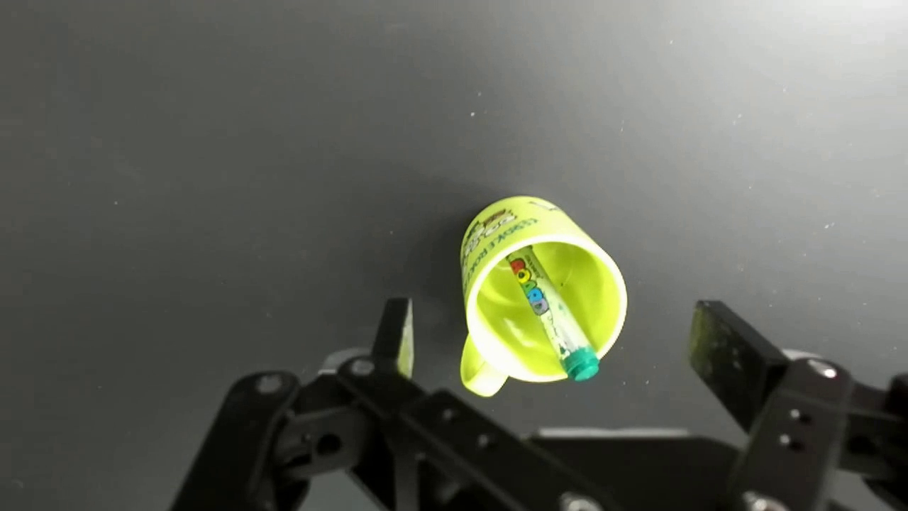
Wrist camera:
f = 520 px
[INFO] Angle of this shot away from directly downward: 19°
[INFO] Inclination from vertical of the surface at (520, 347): 6°
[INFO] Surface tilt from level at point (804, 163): 0°
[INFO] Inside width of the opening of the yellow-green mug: 7.9 cm
